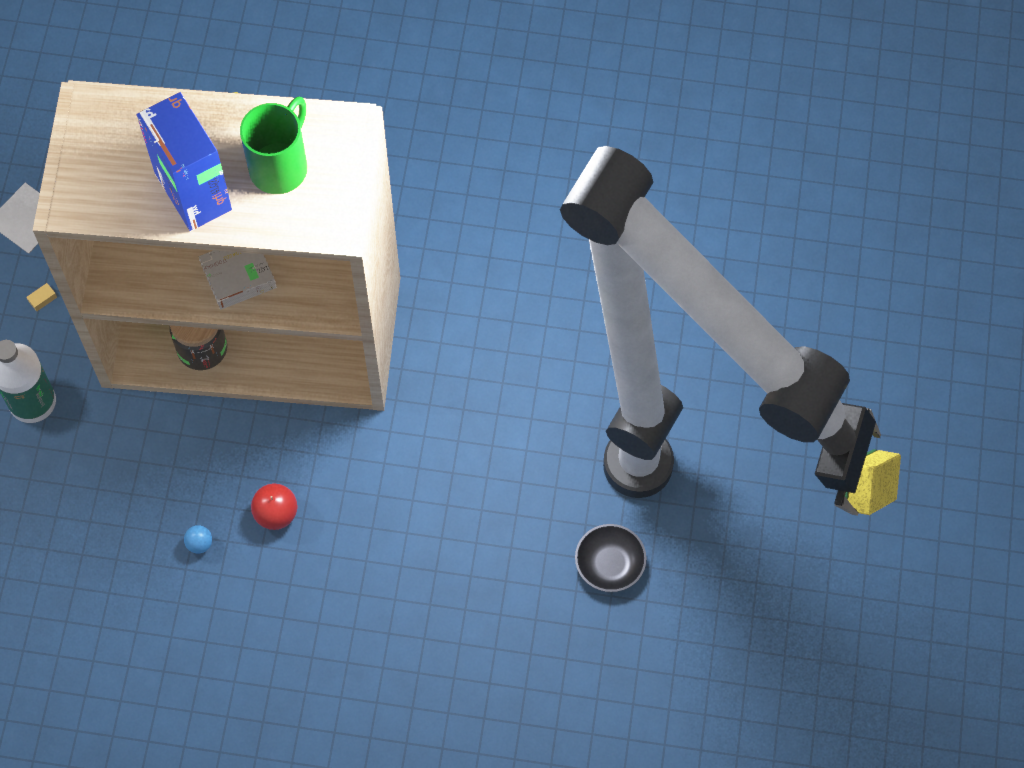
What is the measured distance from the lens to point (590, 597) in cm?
311.0

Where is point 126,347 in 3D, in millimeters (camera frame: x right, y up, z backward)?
(-569, 54, -3245)

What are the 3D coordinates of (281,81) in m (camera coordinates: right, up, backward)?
(-0.361, 0.474, -3.442)

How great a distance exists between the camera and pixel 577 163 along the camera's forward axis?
338.4 centimetres

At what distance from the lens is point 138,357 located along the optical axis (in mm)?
3238

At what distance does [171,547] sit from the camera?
10.300 ft

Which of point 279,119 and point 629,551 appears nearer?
point 279,119

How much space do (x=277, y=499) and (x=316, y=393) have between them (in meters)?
0.191

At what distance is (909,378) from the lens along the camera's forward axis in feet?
10.636

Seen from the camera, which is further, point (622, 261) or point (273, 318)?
point (273, 318)

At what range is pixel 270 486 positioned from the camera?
3119 mm

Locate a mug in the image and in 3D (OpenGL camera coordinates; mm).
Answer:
[275, 146], at (-303, 304, -2815)

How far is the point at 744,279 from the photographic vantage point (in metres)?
3.306

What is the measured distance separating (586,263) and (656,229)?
823 mm

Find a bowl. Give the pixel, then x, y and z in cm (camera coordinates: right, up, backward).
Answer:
[610,557], at (14.0, -24.7, -312.9)

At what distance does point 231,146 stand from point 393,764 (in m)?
0.872

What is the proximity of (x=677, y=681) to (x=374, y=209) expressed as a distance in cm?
78.8

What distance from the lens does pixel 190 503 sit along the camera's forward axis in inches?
124.64

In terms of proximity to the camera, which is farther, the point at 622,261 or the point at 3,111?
the point at 3,111
